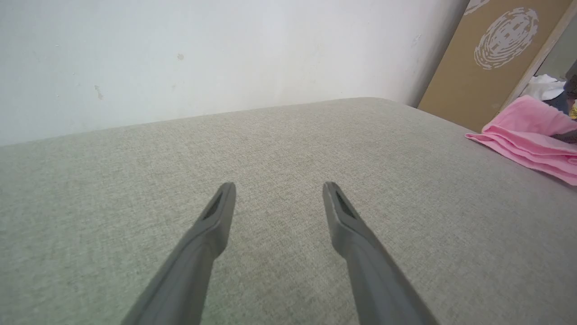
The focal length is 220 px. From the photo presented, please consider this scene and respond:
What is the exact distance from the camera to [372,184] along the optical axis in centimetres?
18.7

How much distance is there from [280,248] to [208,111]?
0.411m

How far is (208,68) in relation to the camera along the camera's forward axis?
418mm

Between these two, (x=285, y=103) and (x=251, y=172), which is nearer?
(x=251, y=172)

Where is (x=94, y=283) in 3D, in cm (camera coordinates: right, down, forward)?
(-8.5, 5.0, 9.4)

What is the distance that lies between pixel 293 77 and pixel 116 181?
476 mm

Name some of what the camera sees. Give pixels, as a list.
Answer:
- garment [528,135]

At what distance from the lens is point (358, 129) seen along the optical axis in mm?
292

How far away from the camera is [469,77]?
766 mm

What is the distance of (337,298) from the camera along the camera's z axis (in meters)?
0.105

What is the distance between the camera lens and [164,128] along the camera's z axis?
226mm

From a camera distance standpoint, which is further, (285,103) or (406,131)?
(285,103)

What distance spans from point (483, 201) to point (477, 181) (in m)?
0.041

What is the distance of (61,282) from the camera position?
9.2 centimetres

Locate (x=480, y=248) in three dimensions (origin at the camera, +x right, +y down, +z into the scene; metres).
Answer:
(0.136, 0.053, 0.149)

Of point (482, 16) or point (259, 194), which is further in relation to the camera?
point (482, 16)

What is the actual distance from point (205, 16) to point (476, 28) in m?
0.890

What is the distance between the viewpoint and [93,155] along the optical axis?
0.568 feet
